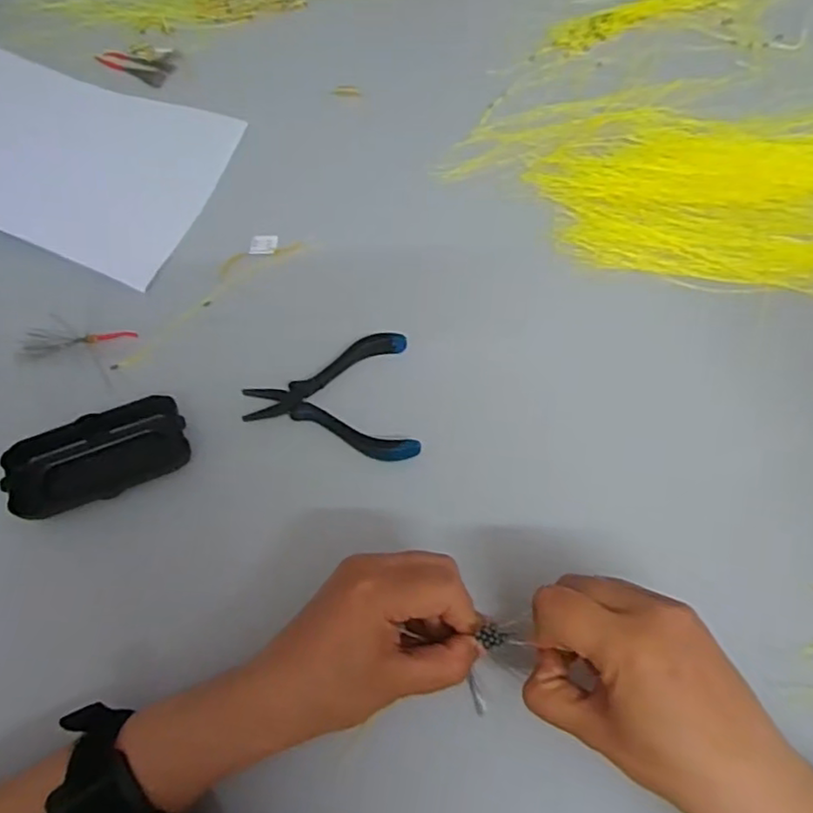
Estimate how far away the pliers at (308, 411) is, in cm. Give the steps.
Edge pixels: (243, 392), (420, 451)
Real size across the view ≈ 12.5 cm
Size in the image = √((420 − 243)² + (451 − 392)²) = 187 px
Focal length ≈ 630 px
Depth = focal length × real size ÷ size in the image = 630 × 12.5 ÷ 187 = 42.1 cm
